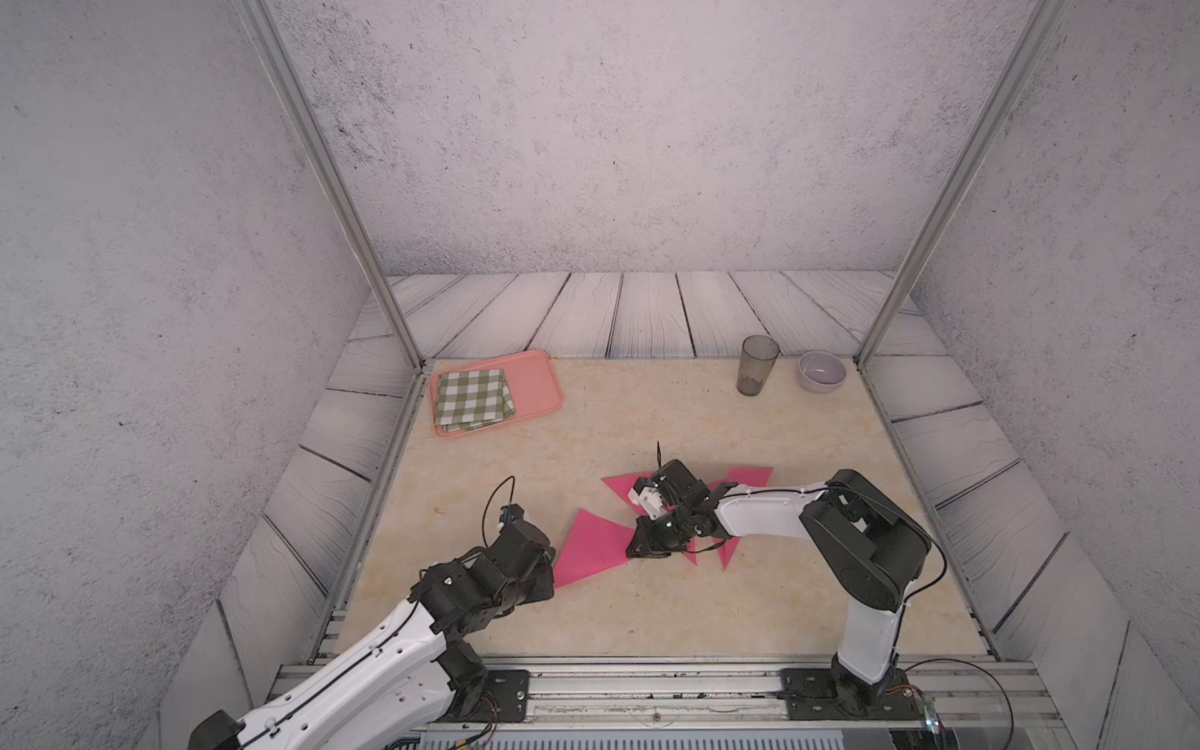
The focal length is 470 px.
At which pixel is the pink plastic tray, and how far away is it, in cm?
(534, 377), 120.6 cm
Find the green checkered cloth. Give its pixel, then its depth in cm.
(465, 401), 113.9 cm
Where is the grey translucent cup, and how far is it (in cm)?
(758, 357), 107.0 cm
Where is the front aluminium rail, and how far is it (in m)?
(563, 695), 0.758 m
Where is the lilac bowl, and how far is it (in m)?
(819, 371), 1.165 m
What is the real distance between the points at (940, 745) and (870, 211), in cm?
93.9
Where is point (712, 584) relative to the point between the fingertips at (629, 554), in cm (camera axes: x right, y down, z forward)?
15.1, 4.2, -3.4
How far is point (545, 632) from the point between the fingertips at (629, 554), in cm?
20.0
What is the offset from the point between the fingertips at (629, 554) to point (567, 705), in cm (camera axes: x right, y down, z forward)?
-10.2, 18.2, -16.2
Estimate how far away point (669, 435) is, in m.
1.089
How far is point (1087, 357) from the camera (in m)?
0.672
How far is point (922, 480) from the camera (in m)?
1.049
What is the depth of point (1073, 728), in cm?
71.1
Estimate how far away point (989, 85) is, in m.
0.805
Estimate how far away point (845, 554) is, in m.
0.489
